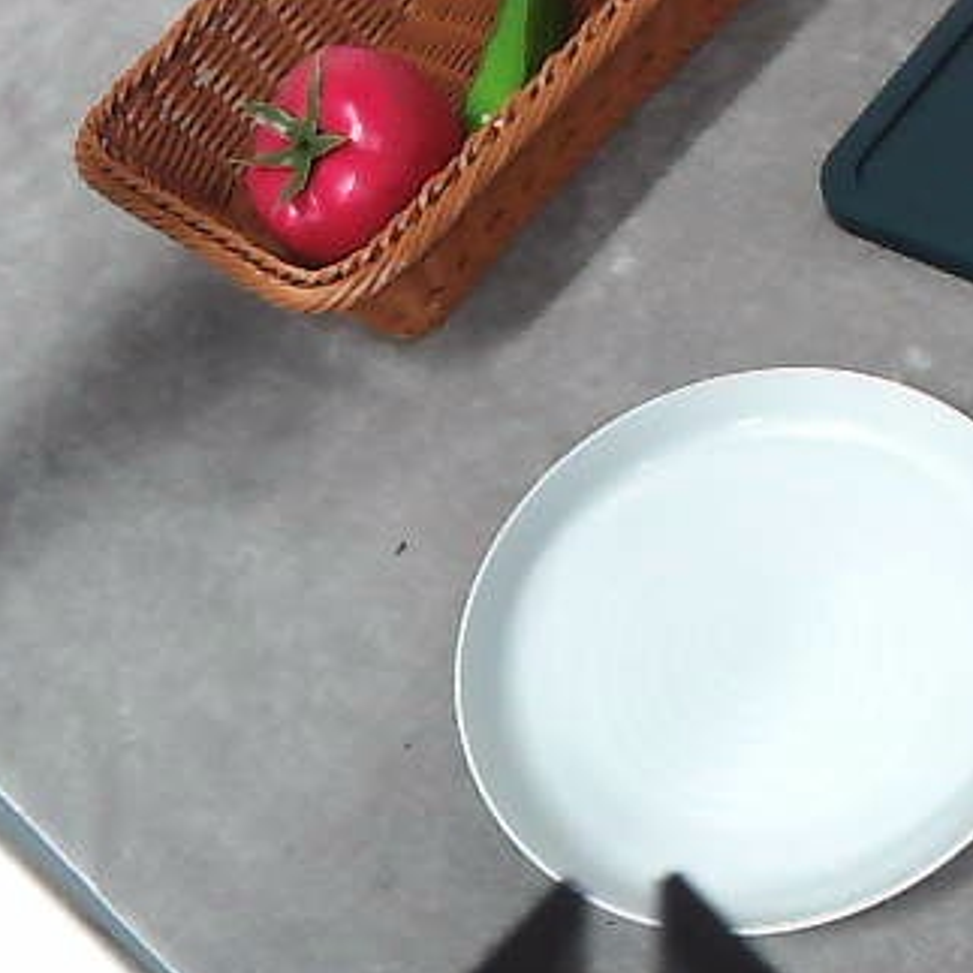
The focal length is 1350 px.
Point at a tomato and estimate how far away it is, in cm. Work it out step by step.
Location: (347, 149)
Endpoints: (261, 224), (419, 66)
Size in pixels = √((419 - 261)² + (224 - 66)²) = 223 px
Real size ≈ 8.2 cm
Distance from the camera = focal length × real size / size in pixels = 1350 × 8.2 / 223 = 49.6 cm
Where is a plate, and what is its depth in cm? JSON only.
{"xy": [766, 646], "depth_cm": 40.8}
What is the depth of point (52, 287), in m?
0.608
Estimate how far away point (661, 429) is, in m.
0.448
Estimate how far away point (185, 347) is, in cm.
56.1
